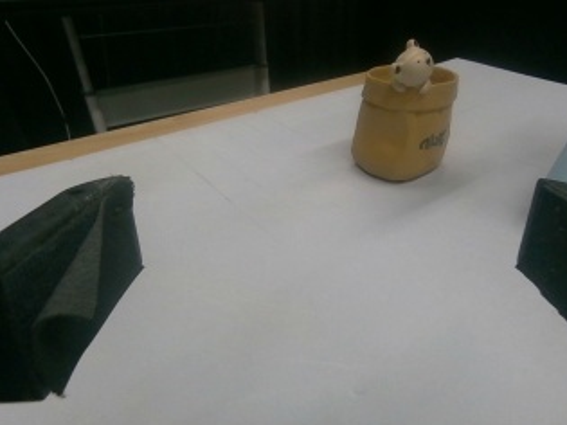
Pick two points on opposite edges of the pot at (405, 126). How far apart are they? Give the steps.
Physical span ≈ 7.5 cm
Edge pixels: (359, 114), (449, 130)
Span in pixels = sqrt((449 - 359)^2 + (130 - 114)^2) = 91 px
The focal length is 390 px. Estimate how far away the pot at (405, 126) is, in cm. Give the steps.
Distance from the camera = focal length * physical span / span in pixels = 390 * 7.5 / 91 = 32.1 cm
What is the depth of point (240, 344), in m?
0.192
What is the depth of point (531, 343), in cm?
19.4
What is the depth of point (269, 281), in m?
0.228
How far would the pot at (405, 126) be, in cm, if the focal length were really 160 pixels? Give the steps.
Distance from the camera = focal length * physical span / span in pixels = 160 * 7.5 / 91 = 13.2 cm
